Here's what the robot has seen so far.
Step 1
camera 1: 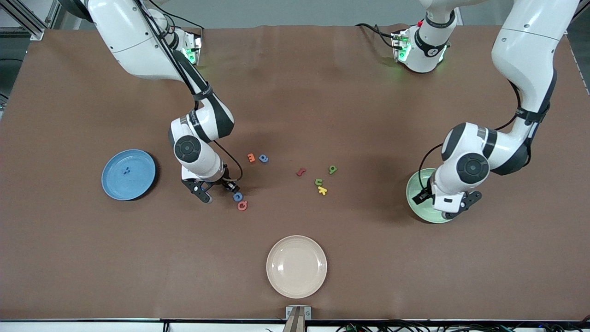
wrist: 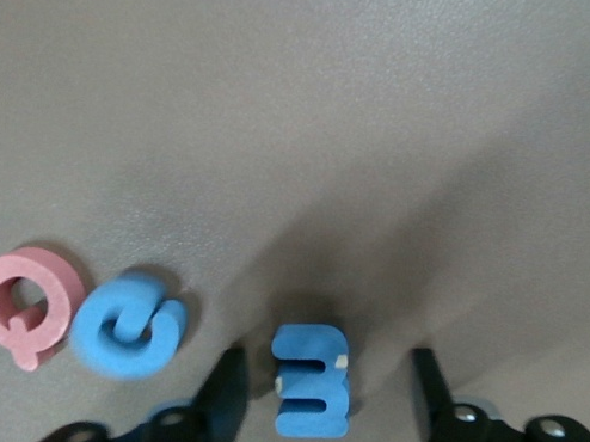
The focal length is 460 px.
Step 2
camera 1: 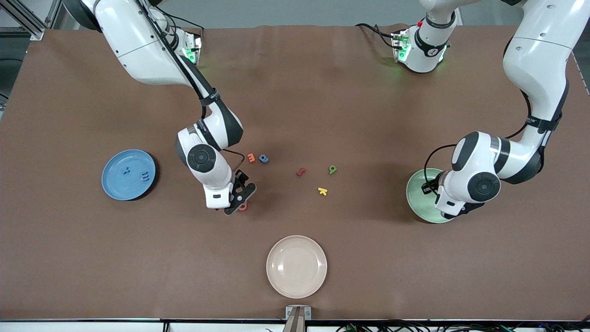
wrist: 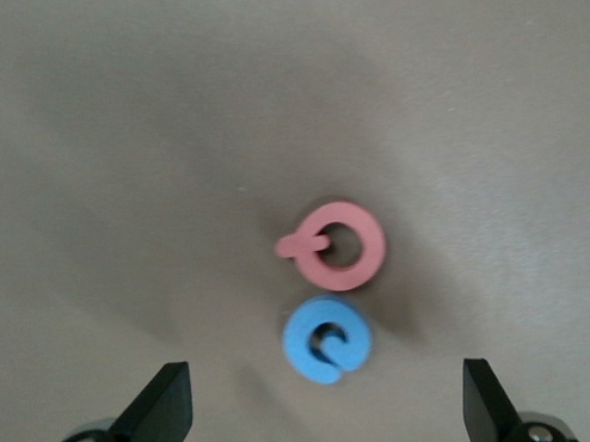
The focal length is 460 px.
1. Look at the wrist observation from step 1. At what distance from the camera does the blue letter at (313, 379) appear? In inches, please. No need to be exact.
Roughly 6 inches.
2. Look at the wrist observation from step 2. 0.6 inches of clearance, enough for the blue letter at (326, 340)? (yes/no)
No.
